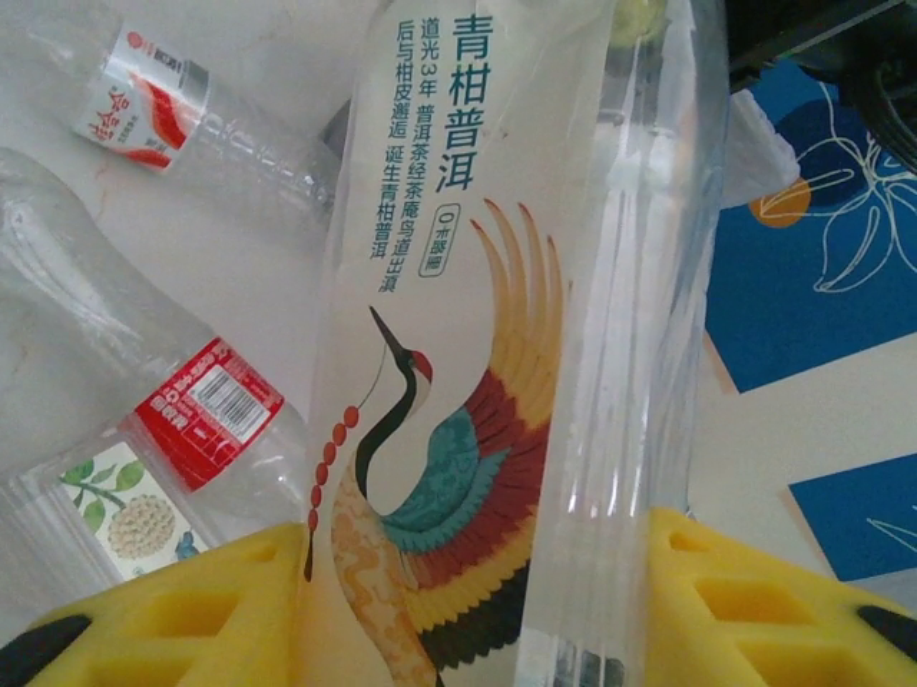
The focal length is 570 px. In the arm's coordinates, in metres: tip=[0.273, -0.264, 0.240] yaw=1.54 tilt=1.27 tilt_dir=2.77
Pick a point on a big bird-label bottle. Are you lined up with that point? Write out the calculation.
Big bird-label bottle: at (459, 329)
Where the gripper would land if lowered vertically: (468, 552)
Error right in the image ≈ -0.028 m
Error up in the image ≈ 0.016 m
Image right, in the arm's axes = (cos(yaw), sin(yaw)) = (cos(1.54), sin(1.54)) = (0.031, 1.000)
Image up, in the arm's axes = (-sin(yaw), cos(yaw)) = (-1.000, 0.031)
Move = error right × image right + error up × image up = -0.028 × (0.031, 1.000) + 0.016 × (-1.000, 0.031) = (-0.017, -0.028) m
New position = tip + move = (0.273, -0.264) + (-0.017, -0.028) = (0.256, -0.292) m
Distance to move = √((-0.017)² + (-0.028)²) = 0.033 m
Lined up (within 0.02 m)? 0.033 ≥ 0.02, so no
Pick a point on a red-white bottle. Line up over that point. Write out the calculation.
Red-white bottle: at (145, 100)
Where the gripper would land if lowered vertically: (468, 552)
Error right in the image ≈ -0.077 m
Error up in the image ≈ 0.255 m
Image right, in the arm's axes = (cos(yaw), sin(yaw)) = (cos(1.54), sin(1.54)) = (0.031, 1.000)
Image up, in the arm's axes = (-sin(yaw), cos(yaw)) = (-1.000, 0.031)
Move = error right × image right + error up × image up = -0.077 × (0.031, 1.000) + 0.255 × (-1.000, 0.031) = (-0.257, -0.069) m
New position = tip + move = (0.273, -0.264) + (-0.257, -0.069) = (0.016, -0.333) m
Distance to move = √((-0.257)² + (-0.069)²) = 0.266 m
Lined up already (within 0.02 m)? 0.266 ≥ 0.02, so no
